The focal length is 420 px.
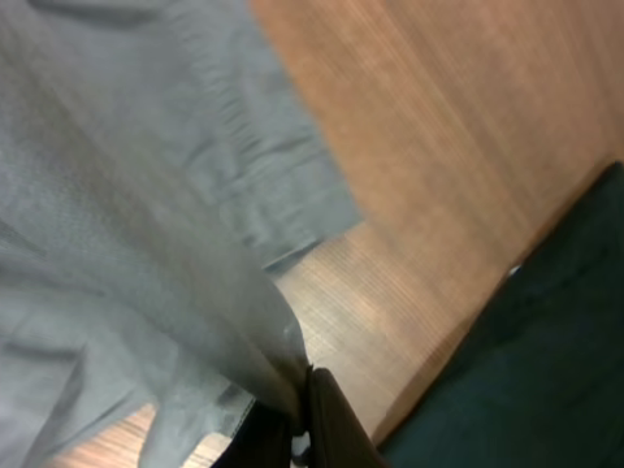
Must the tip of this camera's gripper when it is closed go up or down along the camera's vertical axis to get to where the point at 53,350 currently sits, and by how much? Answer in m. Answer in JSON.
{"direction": "down", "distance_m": 0.020}

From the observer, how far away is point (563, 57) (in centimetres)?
32.4

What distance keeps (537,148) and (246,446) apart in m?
0.339

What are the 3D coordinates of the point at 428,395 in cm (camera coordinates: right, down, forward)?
(8.5, 11.9, 31.2)

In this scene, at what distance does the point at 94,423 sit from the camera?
0.687ft

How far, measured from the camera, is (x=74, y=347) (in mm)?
198

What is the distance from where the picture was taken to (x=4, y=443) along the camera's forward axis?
0.193m

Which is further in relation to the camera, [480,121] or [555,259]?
[555,259]

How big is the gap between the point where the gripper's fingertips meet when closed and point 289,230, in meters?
0.155

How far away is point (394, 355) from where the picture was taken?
0.980 ft

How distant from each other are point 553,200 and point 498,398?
16.4cm

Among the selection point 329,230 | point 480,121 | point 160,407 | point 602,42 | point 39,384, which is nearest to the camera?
point 39,384

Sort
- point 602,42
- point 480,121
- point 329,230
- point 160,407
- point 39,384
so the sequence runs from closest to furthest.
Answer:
point 39,384 → point 160,407 → point 329,230 → point 480,121 → point 602,42

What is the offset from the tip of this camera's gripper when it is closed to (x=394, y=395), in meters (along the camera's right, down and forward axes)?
(0.062, 0.082, 0.210)

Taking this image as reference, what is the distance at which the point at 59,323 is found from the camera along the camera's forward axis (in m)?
0.193

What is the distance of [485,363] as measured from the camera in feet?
1.057

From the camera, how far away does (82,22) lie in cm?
18.2

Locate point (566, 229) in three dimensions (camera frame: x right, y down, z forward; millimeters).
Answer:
(207, -4, 348)

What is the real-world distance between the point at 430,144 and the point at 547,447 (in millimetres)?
293

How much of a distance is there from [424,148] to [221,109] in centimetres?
13.6

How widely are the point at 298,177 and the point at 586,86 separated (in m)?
0.263

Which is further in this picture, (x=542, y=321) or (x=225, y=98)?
(x=542, y=321)

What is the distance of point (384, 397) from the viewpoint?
30.1 centimetres

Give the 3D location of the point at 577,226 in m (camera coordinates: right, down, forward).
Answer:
(0.216, -0.006, 0.348)

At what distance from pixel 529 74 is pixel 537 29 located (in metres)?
0.032

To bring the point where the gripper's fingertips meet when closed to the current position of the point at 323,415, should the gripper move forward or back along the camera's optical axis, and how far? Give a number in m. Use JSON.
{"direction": "back", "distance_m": 0.027}

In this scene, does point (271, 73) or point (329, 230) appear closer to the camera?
point (271, 73)
